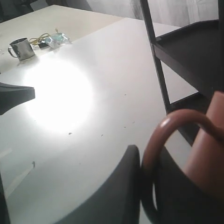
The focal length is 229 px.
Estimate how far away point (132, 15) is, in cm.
165.0
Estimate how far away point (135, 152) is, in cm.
10.7
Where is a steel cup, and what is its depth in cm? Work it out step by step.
Location: (20, 47)
Edge pixels: (10, 54), (30, 45)
Span in the image = sqrt((30 - 10)^2 + (54 - 45)^2) = 22 px
True span ≈ 10.4 cm
Distance from the camera = focal length * true span / span in the image = 229 * 10.4 / 22 = 108.3 cm
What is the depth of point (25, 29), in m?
1.812
